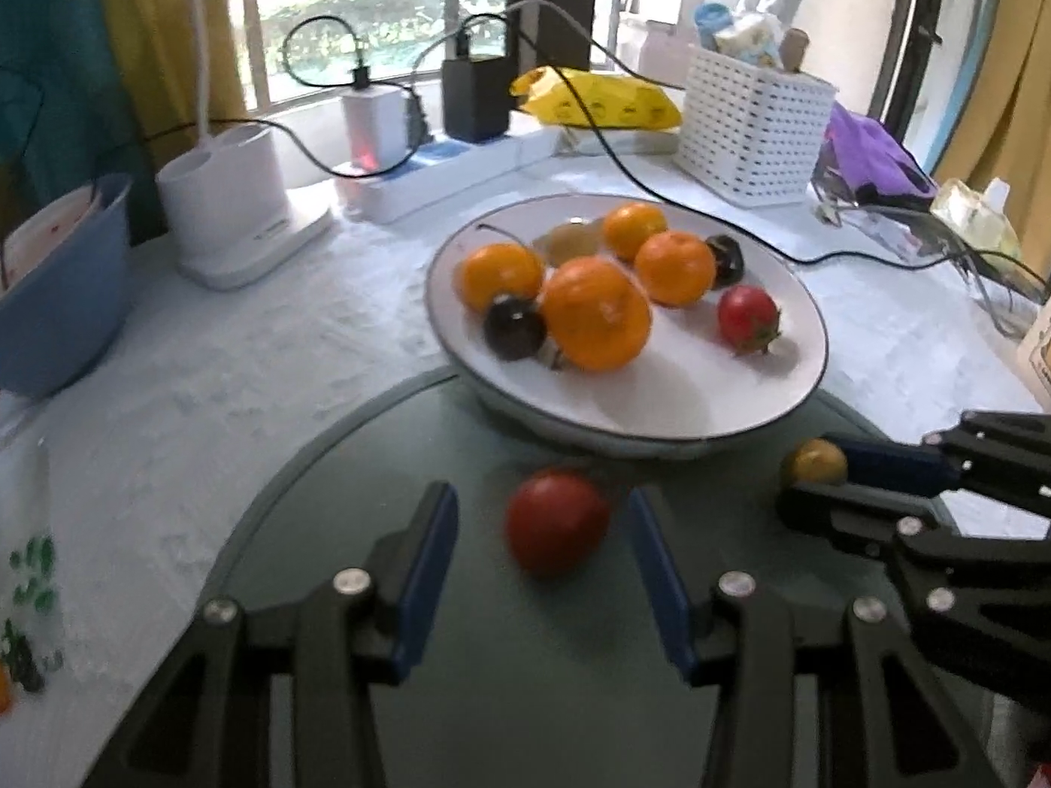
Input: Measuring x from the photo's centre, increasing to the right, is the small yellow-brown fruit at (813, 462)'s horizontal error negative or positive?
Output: Positive.
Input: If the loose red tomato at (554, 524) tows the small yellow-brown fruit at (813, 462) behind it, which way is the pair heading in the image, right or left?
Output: Left.
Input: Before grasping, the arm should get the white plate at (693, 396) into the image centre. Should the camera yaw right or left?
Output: Right.
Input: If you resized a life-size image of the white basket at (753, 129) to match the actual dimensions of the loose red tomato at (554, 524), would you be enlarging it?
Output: No.
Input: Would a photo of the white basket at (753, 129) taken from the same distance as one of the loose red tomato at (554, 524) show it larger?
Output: Yes.
